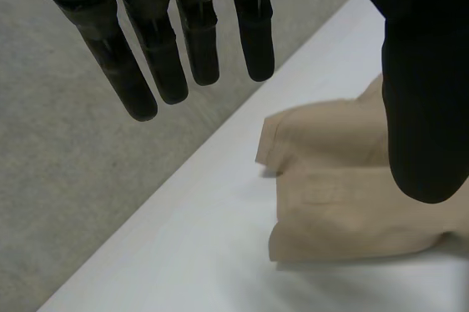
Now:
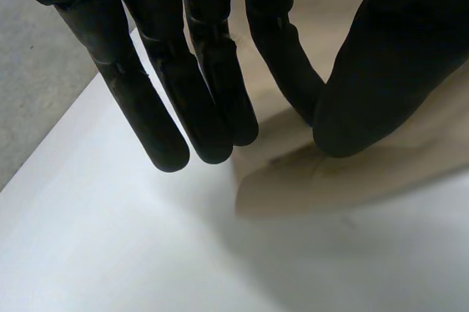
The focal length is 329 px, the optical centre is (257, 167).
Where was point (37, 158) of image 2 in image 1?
[154, 201]
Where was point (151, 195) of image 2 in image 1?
[229, 248]
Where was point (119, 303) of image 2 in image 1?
[203, 309]
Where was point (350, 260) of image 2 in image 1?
[322, 306]
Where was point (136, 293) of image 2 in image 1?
[213, 305]
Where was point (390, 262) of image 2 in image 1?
[338, 310]
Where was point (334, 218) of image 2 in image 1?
[320, 283]
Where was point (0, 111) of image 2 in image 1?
[137, 165]
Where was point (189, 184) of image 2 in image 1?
[252, 247]
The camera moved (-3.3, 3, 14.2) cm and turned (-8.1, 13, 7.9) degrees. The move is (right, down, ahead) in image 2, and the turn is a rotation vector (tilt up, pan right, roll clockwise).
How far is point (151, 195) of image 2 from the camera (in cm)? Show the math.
Match in image 1: (229, 248)
Lens distortion: small
With the camera's turn undone = (229, 248) rotated by (8.1, -13, -7.9) degrees = (161, 211)
Shift in y = 211 − 195 = 16 px
Pixels from centre = 211 − 167 = 44 px
Depth = (focal length × move down − pixels from centre × move ahead) / shift = (329 × 3 − 44 × 14.2) / 16 = (987 − 624.8) / 16 = 362.2 / 16 = 22.6 cm
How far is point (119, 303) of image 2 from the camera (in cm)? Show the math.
Match in image 1: (203, 309)
Lens distortion: small
With the camera's turn undone = (203, 309) rotated by (8.1, -13, -7.9) degrees = (145, 274)
Shift in y = 274 − 303 = -29 px
Pixels from centre = 274 − 167 = 107 px
Depth = (focal length × move down − pixels from centre × move ahead) / shift = (329 × 3 − 107 × 14.2) / (-29) = (987 − 1519.4) / (-29) = -532.4 / (-29) = 18.4 cm
